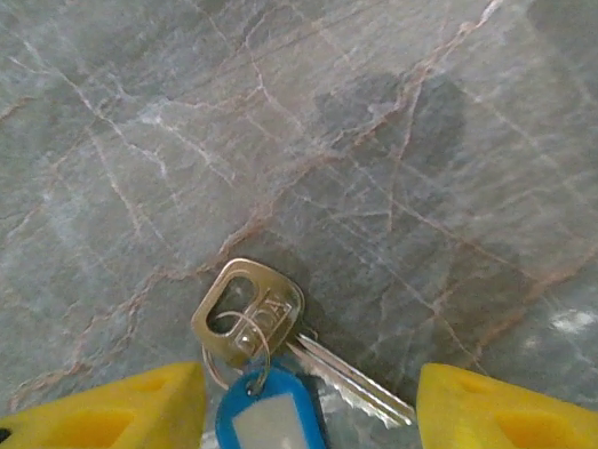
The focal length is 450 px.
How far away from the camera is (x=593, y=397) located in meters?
0.090

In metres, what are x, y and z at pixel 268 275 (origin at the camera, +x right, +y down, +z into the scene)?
(-0.007, 0.011, 0.097)

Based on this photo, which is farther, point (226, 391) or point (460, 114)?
point (226, 391)

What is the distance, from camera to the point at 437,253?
0.090 metres

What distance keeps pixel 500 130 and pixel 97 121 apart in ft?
0.275

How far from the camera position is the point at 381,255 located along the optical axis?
0.093 m

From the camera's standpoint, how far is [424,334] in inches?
3.72

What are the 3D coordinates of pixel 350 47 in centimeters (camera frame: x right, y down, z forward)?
(1.0, -3.4, 8.5)

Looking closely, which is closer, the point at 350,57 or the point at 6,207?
the point at 350,57

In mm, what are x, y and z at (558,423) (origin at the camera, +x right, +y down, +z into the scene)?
(40, 31, 68)

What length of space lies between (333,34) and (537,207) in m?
0.052

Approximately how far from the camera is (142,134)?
0.318 feet

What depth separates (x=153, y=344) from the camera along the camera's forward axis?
0.108m

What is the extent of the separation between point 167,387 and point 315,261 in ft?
0.123

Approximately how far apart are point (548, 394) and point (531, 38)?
7.2 cm

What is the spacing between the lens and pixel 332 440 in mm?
104

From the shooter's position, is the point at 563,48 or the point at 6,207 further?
the point at 6,207

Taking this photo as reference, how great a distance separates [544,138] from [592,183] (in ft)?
0.041

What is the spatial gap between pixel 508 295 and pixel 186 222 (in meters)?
0.069

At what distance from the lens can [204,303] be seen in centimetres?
10.2

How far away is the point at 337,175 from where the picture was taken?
0.091 m
